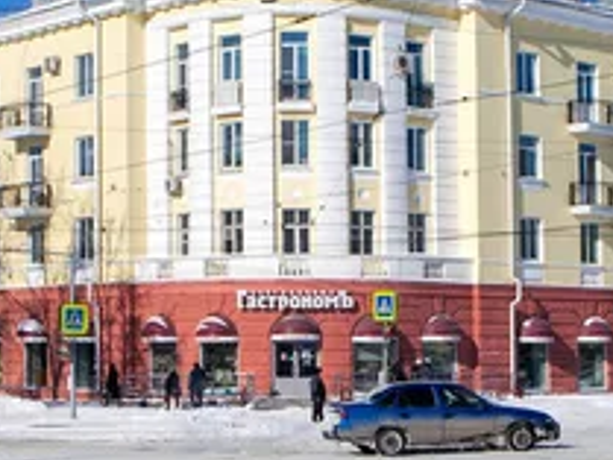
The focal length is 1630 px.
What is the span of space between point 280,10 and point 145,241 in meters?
8.84

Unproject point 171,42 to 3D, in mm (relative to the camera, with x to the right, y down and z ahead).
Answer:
(-4290, -5965, 51570)

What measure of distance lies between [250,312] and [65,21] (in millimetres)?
12280

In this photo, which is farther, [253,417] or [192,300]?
[192,300]

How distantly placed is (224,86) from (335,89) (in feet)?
11.4

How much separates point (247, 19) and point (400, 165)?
6564 millimetres

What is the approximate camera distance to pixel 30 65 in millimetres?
56148

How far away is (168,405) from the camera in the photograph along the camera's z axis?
46.5 metres

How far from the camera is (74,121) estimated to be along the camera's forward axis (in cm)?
5425

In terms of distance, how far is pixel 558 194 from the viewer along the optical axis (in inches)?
2155

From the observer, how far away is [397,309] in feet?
163

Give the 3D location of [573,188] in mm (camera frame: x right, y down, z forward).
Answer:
(8982, -1388, 54885)

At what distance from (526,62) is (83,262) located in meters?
16.1

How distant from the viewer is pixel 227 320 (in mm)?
49736

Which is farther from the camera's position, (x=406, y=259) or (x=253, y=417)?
(x=406, y=259)

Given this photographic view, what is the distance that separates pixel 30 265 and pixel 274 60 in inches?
496

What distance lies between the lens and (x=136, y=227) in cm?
5250

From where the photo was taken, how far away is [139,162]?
52452 mm

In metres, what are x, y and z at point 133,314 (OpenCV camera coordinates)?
(-5.51, 2.70, 52.11)

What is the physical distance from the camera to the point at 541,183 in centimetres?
5419
